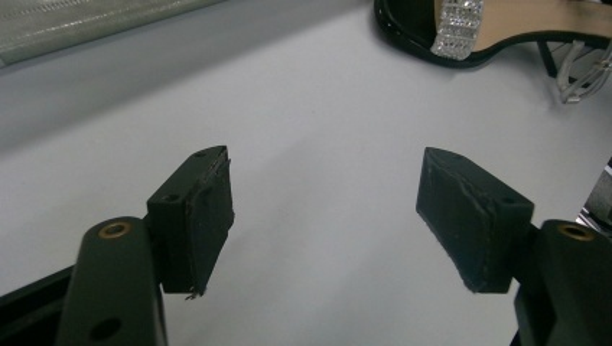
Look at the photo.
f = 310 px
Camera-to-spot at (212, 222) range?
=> Around 8.7 centimeters.
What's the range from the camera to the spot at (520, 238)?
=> The spot at (520, 238) sits about 7.3 centimeters away.
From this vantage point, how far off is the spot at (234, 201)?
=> Roughly 15.9 centimeters from the viewpoint.
